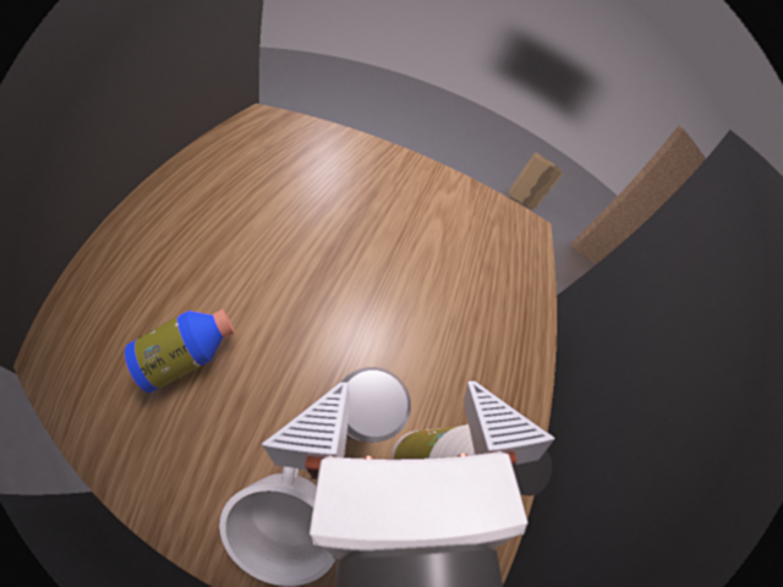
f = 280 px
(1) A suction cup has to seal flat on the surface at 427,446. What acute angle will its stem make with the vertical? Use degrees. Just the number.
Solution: 90
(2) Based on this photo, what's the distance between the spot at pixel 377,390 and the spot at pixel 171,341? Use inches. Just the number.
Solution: 8.5
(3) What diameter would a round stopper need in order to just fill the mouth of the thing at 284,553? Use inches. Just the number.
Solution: 3.4
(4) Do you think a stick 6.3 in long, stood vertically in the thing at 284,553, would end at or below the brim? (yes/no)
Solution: no
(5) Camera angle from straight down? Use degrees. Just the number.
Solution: 33
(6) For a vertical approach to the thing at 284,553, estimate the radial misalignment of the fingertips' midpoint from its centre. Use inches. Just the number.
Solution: 5.5
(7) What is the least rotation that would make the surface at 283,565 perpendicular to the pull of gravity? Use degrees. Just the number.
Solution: 88
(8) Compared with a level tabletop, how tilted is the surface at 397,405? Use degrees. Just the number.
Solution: 0
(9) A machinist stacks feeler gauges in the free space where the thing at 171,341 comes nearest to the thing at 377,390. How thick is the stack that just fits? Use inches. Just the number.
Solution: 5.2
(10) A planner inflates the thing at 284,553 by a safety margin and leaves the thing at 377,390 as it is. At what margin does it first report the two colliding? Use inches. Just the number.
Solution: 1.4
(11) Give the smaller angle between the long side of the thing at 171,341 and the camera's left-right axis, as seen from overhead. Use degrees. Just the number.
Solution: 36
